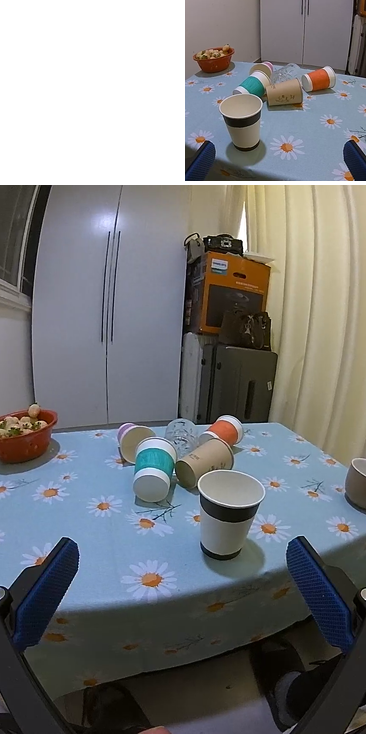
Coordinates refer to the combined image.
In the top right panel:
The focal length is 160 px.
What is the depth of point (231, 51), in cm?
67.6
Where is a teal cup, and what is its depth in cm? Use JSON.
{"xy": [251, 83], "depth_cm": 41.1}
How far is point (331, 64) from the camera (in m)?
1.705
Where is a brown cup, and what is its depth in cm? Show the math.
Pixel: (284, 92)
Edge pixels: (266, 94), (302, 90)
Span in pixels = sqrt((302 - 266)^2 + (94 - 90)^2) = 36 px
Actual span: about 9.0 cm
Depth = focal length * actual span / span in pixels = 160 * 9.0 / 36 = 40.0 cm
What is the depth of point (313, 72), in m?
0.482
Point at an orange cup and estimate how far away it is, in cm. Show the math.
Pixel: (318, 79)
Edge pixels: (316, 70), (320, 90)
Span in pixels = sqrt((320 - 316)^2 + (90 - 70)^2) = 20 px
Actual span: about 6.2 cm
Depth = focal length * actual span / span in pixels = 160 * 6.2 / 20 = 49.6 cm
